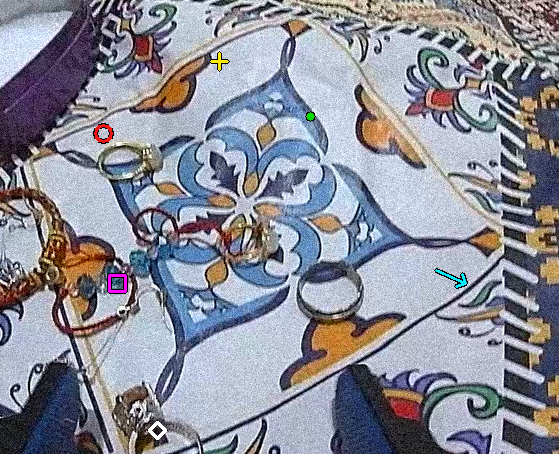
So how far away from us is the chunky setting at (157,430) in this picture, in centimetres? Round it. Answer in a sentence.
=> The camera's distance to the chunky setting at (157,430) comes out to 13 centimetres.
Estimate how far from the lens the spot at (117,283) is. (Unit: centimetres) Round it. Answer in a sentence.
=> The scene depth at the spot at (117,283) is 16 centimetres.
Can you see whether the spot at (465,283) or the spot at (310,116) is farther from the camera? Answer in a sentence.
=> Of the two, the spot at (465,283) and the spot at (310,116), the farther is the spot at (310,116).
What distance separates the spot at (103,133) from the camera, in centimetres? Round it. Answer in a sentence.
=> The range from the camera to the spot at (103,133) is 20 centimetres.
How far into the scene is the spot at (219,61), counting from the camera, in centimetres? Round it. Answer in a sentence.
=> Measured from the camera, the spot at (219,61) is 20 centimetres away.
